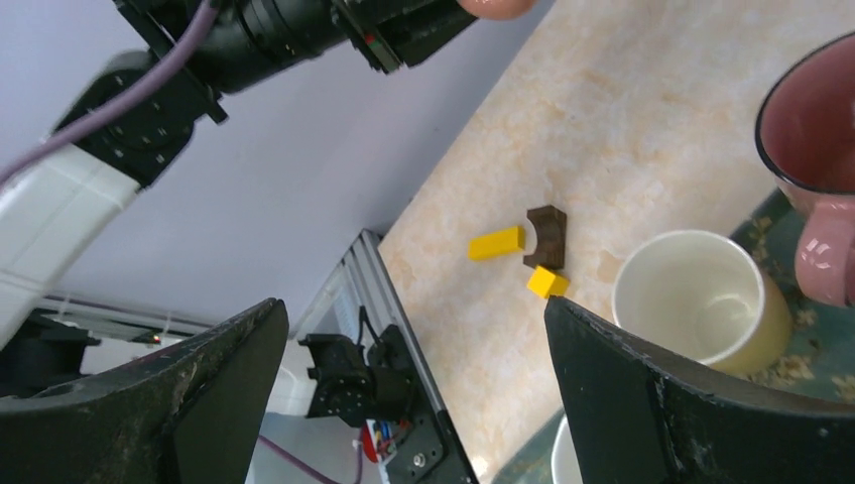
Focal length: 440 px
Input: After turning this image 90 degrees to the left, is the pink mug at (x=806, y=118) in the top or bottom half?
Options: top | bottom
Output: top
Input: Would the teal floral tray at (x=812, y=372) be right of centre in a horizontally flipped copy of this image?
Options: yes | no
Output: no
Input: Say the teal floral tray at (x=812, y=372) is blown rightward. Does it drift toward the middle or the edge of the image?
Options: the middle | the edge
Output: the edge
